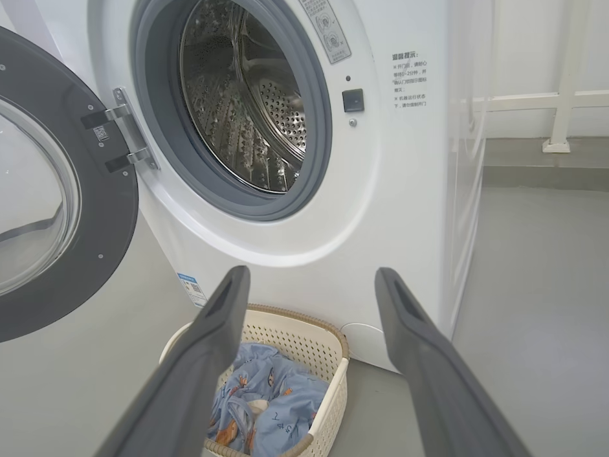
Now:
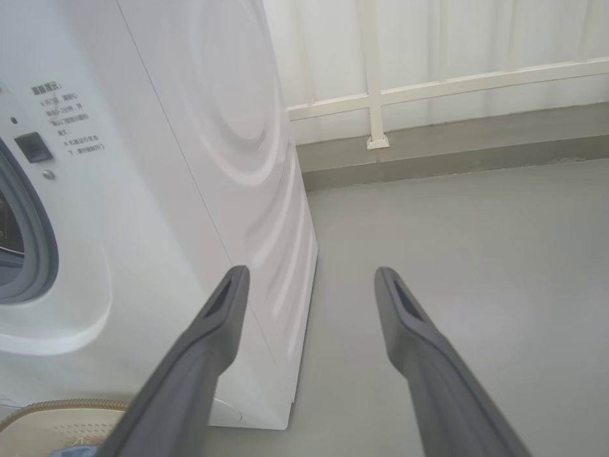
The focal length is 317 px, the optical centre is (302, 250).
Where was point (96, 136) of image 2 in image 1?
[424, 95]
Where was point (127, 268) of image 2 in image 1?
[384, 204]
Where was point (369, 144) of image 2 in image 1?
[545, 147]
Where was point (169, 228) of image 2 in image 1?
[442, 174]
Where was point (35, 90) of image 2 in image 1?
[395, 56]
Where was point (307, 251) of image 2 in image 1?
[471, 238]
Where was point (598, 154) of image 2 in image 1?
out of view
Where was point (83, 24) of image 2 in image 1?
[453, 12]
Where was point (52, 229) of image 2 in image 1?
[327, 166]
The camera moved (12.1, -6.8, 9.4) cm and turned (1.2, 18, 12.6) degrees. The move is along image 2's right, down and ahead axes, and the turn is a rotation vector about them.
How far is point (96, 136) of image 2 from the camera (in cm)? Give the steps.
Same point in image 1: (424, 95)
Lens distortion: small
With the camera's turn undone = (424, 95) rotated by (-1.2, -18, -12.6) degrees = (286, 100)
Shift in x = 286 - 96 = 190 px
Pixels from centre = 286 - 302 = -16 px
Depth = (focal length * move right - pixels from centre * move ahead) / shift = (317 * 12.1 - (-16) * 9.4) / 190 = (3835.7 - (-150.4)) / 190 = 3986.1 / 190 = 21.0 cm
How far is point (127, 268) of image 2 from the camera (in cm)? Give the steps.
Same point in image 1: (384, 204)
Lens distortion: small
With the camera's turn undone = (384, 204) rotated by (-1.2, -18, -12.6) degrees = (272, 206)
Shift in x = 272 - 127 = 145 px
Pixels from centre = 272 - 302 = -30 px
Depth = (focal length * move right - pixels from centre * move ahead) / shift = (317 * 12.1 - (-30) * 9.4) / 145 = (3835.7 - (-282)) / 145 = 4117.7 / 145 = 28.4 cm
